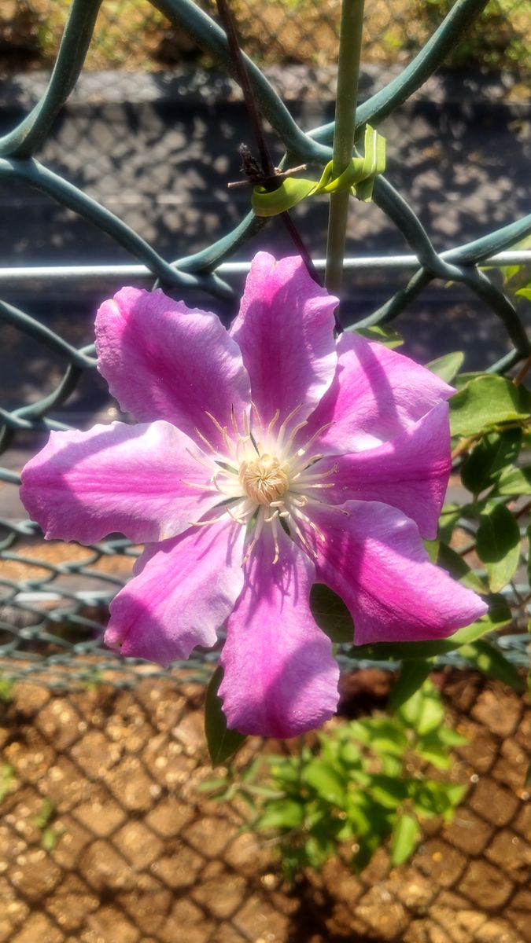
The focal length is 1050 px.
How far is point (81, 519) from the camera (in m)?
0.275
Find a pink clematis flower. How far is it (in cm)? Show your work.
Pixel: (259, 490)
Edge pixels: (156, 291), (334, 706)
Apparent size = √((334 - 156)² + (706 - 291)²) = 452 px
Physical size ≈ 11.8 cm
Distance from the camera = focal length · physical size / apparent size = 1050 · 11.8 / 452 = 27.4 cm
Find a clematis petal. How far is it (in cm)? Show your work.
Pixel: (276, 650)
Edge pixels: (280, 534), (280, 736)
Apparent size = 736 - 534 = 202 px
Physical size ≈ 5.2 cm
Distance from the camera = focal length · physical size / apparent size = 1050 · 5.2 / 202 = 27.0 cm
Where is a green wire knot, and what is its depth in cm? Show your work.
Pixel: (326, 183)
Edge pixels: (253, 209), (385, 157)
Apparent size = √((385 - 253)² + (209 - 157)²) = 142 px
Physical size ≈ 3.3 cm
Distance from the camera = focal length · physical size / apparent size = 1050 · 3.3 / 142 = 24.4 cm
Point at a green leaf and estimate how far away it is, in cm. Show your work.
Pixel: (219, 725)
Edge pixels: (216, 668), (224, 762)
Apparent size = √((224 - 216)² + (762 - 668)²) = 94 px
Physical size ≈ 2.9 cm
Distance from the camera = focal length · physical size / apparent size = 1050 · 2.9 / 94 = 32.4 cm
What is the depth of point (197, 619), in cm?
27.4
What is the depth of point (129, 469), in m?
0.277
